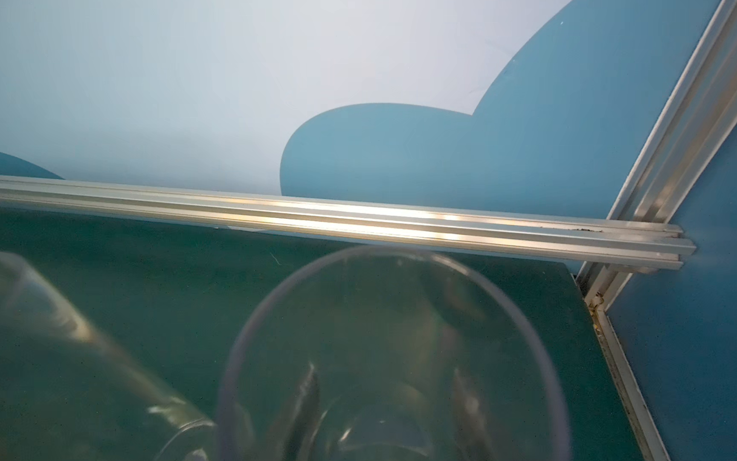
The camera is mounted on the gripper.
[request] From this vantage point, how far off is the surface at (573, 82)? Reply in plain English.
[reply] The depth is 228 mm.
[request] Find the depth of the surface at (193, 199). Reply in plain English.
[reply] That's 409 mm.
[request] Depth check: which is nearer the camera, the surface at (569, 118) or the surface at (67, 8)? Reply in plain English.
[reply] The surface at (569, 118) is closest.
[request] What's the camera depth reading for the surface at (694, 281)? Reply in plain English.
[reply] It's roughly 235 mm from the lens.
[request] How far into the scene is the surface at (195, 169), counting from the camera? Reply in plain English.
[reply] 415 mm or so.
